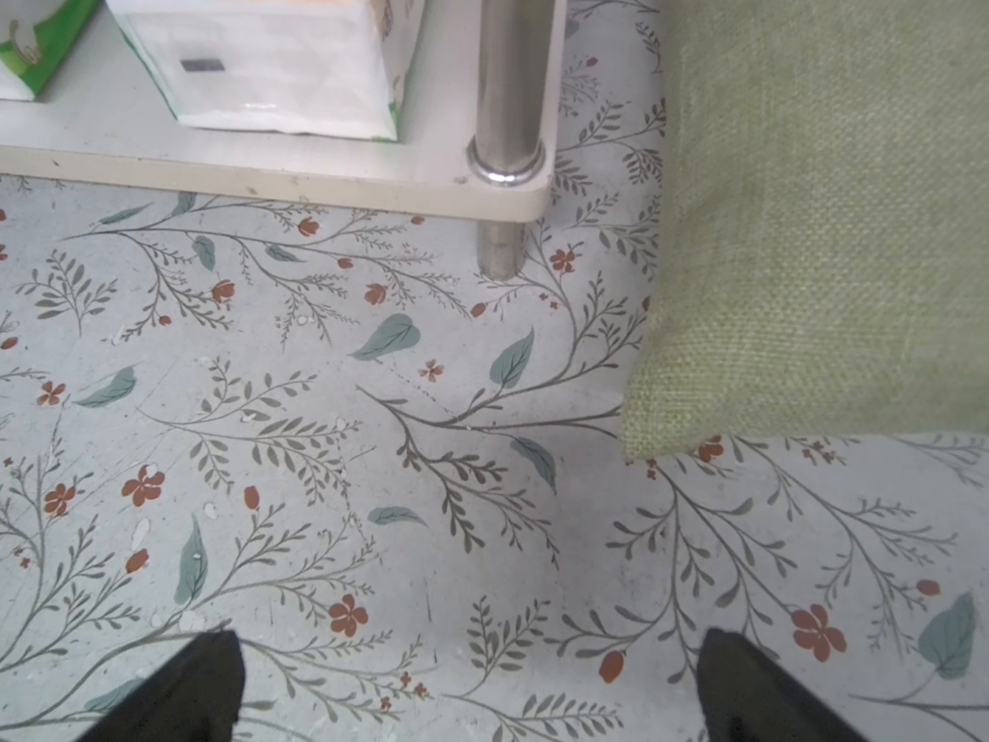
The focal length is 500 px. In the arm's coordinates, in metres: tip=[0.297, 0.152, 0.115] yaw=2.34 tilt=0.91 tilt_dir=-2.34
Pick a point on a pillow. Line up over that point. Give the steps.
Pillow: at (925, 208)
Going straight down, the gripper lands at: (483, 653)
Error right in the picture ≈ 0.121 m
Error up in the picture ≈ 0.102 m
Picture right, in the arm's axes = (cos(yaw), sin(yaw)) = (cos(2.34), sin(2.34)) = (-0.696, 0.718)
Picture up, in the arm's axes = (-sin(yaw), cos(yaw)) = (-0.718, -0.696)
Move = error right × picture right + error up × picture up = 0.121 × (-0.696, 0.718) + 0.102 × (-0.718, -0.696) = (-0.157, 0.016) m
Goal = tip + move = (0.297, 0.152) + (-0.157, 0.016) = (0.140, 0.168) m
Distance to move = √((-0.157)² + 0.016²) = 0.158 m
Lined up before the move (within 0.02 m)? 0.158 ≥ 0.02, so no
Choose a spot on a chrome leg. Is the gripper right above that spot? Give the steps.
Chrome leg: at (497, 235)
Going straight down, the gripper lands at: (483, 653)
Error right in the picture ≈ 0.009 m
Error up in the picture ≈ 0.160 m
Picture right, in the arm's axes = (cos(yaw), sin(yaw)) = (cos(2.34), sin(2.34)) = (-0.696, 0.718)
Picture up, in the arm's axes = (-sin(yaw), cos(yaw)) = (-0.718, -0.696)
Move = error right × picture right + error up × picture up = 0.009 × (-0.696, 0.718) + 0.160 × (-0.718, -0.696) = (-0.121, -0.105) m
Goal = tip + move = (0.297, 0.152) + (-0.121, -0.105) = (0.176, 0.047) m
Distance to move = √((-0.121)² + (-0.105)²) = 0.160 m
Lined up (within 0.02 m)? 0.160 ≥ 0.02, so no
